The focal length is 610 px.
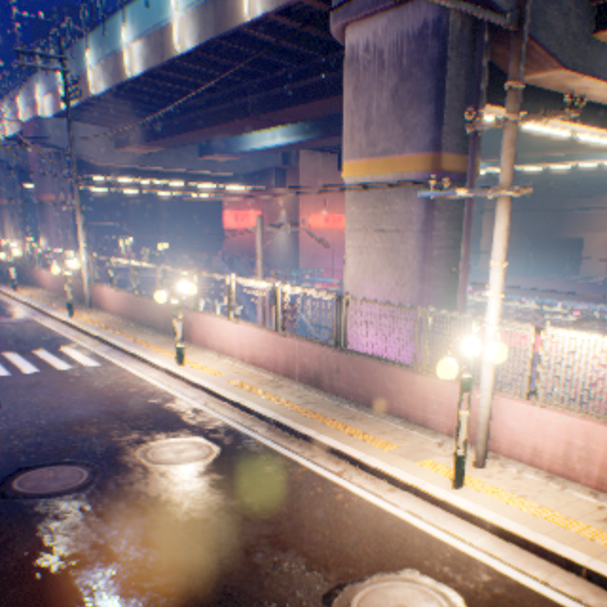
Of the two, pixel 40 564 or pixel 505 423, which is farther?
pixel 505 423

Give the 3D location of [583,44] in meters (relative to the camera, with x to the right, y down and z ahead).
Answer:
(6.24, -5.54, 14.30)

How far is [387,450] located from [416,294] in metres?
4.55

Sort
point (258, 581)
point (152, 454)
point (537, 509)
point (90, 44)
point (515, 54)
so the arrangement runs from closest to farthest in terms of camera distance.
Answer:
point (258, 581), point (537, 509), point (515, 54), point (152, 454), point (90, 44)

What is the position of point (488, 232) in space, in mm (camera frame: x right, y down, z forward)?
(19357, -6870, 64064)

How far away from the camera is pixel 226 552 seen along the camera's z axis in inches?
278

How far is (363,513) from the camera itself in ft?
26.5

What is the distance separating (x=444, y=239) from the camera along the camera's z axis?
44.2 feet

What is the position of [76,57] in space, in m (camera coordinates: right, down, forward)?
(-10.91, -11.51, 33.95)

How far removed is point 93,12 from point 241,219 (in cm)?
2358

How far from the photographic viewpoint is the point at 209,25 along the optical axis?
72.6 ft

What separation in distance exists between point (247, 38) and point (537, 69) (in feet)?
37.3

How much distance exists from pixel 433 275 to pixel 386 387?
2.91 meters

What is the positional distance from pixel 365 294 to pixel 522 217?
50729mm

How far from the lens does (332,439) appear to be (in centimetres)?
1060

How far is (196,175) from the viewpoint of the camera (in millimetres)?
45430

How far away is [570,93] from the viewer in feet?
26.1

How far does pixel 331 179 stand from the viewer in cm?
4951

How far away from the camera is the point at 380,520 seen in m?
7.84

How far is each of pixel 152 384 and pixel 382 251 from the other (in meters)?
6.53

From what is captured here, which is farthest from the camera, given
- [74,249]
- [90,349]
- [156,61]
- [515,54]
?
[74,249]

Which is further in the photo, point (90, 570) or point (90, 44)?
point (90, 44)

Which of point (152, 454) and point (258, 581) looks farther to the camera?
point (152, 454)
